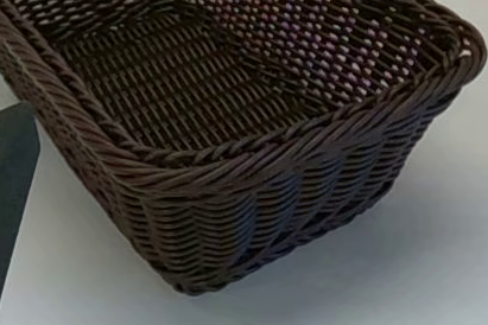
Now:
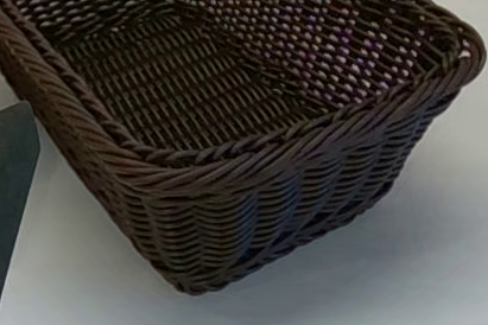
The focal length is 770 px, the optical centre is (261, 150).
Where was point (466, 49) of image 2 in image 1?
[466, 47]
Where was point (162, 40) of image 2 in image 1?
[161, 39]
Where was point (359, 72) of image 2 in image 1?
[359, 71]
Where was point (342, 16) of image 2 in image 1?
[342, 14]
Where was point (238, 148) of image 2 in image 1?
[237, 148]
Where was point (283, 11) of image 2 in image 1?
[282, 9]
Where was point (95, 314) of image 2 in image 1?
[93, 315]
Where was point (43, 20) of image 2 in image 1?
[41, 19]
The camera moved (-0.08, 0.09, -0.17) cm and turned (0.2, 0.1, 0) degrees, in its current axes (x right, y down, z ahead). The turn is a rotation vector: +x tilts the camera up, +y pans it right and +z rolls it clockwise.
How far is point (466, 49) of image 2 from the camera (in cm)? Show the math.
Match in image 1: (466, 47)
Lens distortion: small
Without the rotation = (466, 47) rotated by (-0.2, -0.1, 0) degrees = (464, 50)
Disparity in x = 464 - 466 = -2 px, too small to triangulate
Depth by eye: about 36.4 cm
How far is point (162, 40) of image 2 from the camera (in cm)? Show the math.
Match in image 1: (161, 39)
Lens distortion: small
Without the rotation = (161, 39) rotated by (-0.2, -0.1, 0) degrees = (160, 42)
Disparity in x = 160 - 162 = -2 px, too small to triangulate
Depth by eye: about 51.9 cm
